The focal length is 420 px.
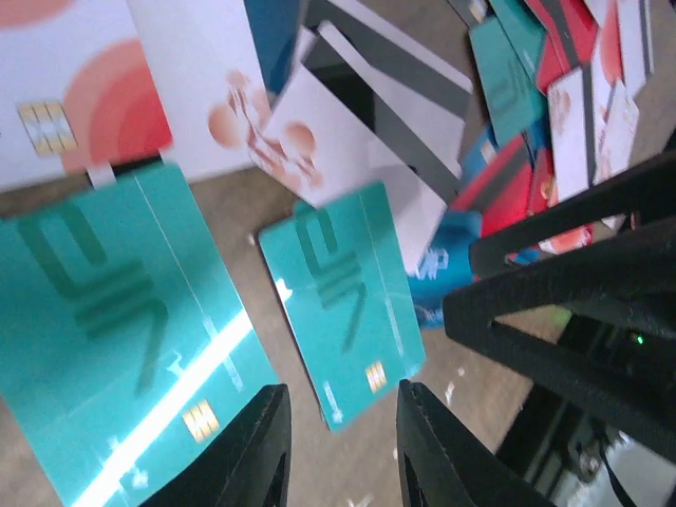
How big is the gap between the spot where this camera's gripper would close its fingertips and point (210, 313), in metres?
0.054

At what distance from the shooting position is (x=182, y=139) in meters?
0.113

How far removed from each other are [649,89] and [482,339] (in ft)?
0.953

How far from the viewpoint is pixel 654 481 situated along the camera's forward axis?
1.409ft

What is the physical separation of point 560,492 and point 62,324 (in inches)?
13.08

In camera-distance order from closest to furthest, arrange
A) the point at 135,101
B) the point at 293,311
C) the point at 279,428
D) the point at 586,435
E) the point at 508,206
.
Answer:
1. the point at 279,428
2. the point at 135,101
3. the point at 293,311
4. the point at 508,206
5. the point at 586,435

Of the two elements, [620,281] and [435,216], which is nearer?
[620,281]

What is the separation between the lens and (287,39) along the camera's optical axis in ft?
0.419

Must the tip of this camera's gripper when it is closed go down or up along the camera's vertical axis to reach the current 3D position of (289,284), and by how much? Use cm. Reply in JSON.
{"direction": "up", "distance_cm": 2.5}

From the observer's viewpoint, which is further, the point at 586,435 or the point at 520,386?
the point at 586,435

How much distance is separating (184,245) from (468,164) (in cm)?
13.0

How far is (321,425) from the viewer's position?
159 mm

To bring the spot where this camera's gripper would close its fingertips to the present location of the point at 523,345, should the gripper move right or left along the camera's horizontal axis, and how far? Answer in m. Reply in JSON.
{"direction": "right", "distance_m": 0.050}

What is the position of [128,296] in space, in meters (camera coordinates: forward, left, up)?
(0.111, 0.058, -0.011)

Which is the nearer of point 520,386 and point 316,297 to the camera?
point 316,297

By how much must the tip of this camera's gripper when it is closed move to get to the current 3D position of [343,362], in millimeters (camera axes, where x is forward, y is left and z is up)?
(64, 0, -6)

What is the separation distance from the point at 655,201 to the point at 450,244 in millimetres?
76

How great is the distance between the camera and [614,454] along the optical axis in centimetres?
34.4

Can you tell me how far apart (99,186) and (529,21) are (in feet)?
0.659

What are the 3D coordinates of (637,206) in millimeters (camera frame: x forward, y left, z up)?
(141, -101, 17)

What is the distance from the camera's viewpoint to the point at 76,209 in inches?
3.98

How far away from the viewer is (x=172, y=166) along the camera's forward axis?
11.3 cm

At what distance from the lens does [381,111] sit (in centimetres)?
15.3

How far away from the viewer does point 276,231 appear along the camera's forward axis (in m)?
0.134

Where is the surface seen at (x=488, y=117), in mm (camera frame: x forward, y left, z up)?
(192, -68, 65)

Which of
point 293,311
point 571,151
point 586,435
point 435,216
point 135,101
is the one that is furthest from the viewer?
point 586,435

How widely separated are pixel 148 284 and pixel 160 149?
3.7 cm
